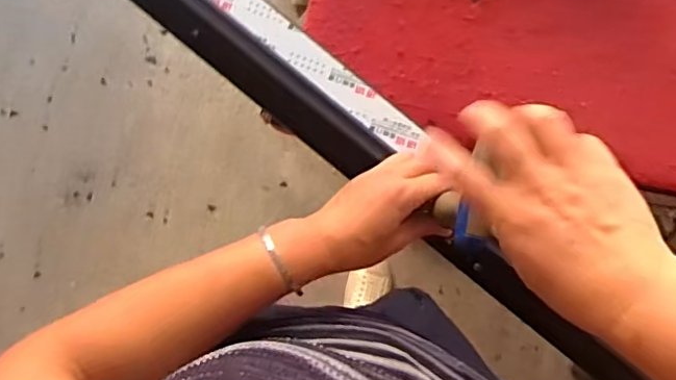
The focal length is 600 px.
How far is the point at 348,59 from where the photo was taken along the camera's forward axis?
0.610m

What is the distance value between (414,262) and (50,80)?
0.945m

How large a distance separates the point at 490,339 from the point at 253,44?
45.04 inches

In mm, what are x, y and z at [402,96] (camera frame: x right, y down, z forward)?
(65, -97, 620)

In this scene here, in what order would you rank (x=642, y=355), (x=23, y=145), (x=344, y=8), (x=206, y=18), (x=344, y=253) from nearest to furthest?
(x=642, y=355)
(x=344, y=253)
(x=206, y=18)
(x=344, y=8)
(x=23, y=145)

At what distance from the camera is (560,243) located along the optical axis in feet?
1.154

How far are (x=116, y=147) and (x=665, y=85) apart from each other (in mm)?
1111

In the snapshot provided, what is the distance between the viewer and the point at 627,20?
2.173ft

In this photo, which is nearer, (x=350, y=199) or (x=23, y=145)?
(x=350, y=199)

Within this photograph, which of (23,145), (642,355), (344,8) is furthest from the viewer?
(23,145)

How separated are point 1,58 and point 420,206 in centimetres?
120.2

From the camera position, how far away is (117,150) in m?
1.363

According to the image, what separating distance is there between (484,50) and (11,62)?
1.131 meters

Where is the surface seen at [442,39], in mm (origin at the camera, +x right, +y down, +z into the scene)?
(106, -157, 625)

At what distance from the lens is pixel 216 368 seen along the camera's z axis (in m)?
0.295

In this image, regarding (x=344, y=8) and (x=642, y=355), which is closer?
(x=642, y=355)

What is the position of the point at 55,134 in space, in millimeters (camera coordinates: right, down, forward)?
(-651, -127, 1328)

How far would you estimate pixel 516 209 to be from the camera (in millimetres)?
369

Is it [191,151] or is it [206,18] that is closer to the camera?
[206,18]

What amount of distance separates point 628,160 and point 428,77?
0.245 meters

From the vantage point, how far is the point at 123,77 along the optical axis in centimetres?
135.3

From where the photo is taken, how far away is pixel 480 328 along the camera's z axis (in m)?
1.483

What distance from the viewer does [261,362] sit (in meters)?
0.296
